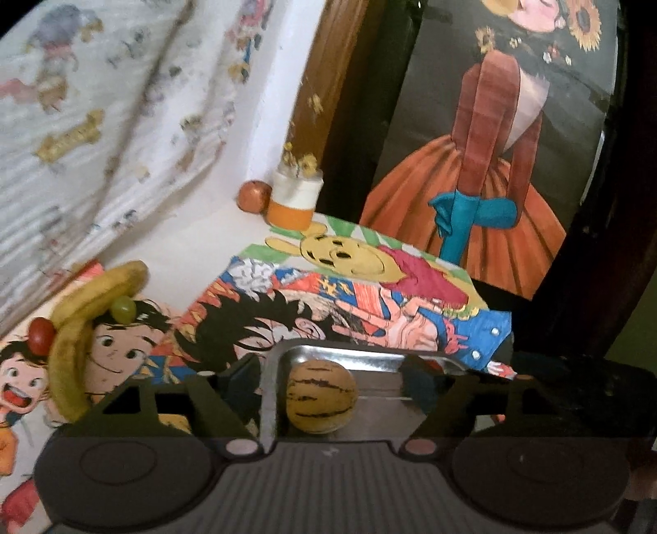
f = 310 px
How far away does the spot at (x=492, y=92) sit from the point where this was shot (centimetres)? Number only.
57.8
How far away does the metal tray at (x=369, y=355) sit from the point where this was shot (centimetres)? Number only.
27.7
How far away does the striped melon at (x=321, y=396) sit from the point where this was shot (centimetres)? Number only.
18.2
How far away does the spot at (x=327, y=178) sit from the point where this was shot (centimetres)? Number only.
68.2
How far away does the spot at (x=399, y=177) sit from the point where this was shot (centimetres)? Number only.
73.6
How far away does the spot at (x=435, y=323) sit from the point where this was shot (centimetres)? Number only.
34.6
